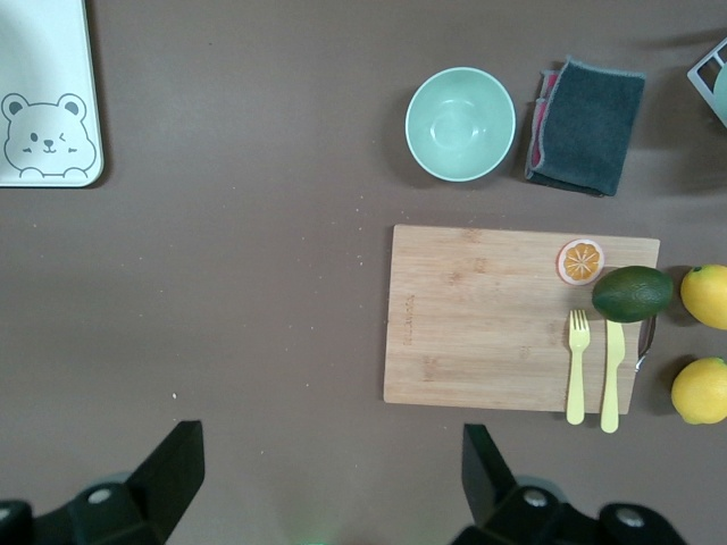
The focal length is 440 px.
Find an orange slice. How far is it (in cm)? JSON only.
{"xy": [582, 260], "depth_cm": 53.8}
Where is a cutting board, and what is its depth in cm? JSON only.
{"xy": [481, 301], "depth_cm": 55.6}
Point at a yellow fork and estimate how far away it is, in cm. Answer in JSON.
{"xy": [579, 337], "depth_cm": 55.1}
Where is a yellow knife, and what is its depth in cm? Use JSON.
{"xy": [615, 332], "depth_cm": 55.3}
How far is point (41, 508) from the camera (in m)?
0.651
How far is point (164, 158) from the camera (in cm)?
54.7
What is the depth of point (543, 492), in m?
0.103
